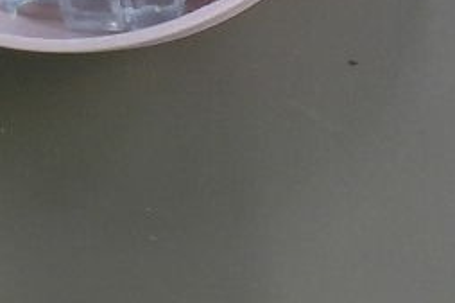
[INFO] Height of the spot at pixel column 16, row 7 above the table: 5 centimeters.
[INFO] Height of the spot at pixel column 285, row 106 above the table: 0 centimeters.
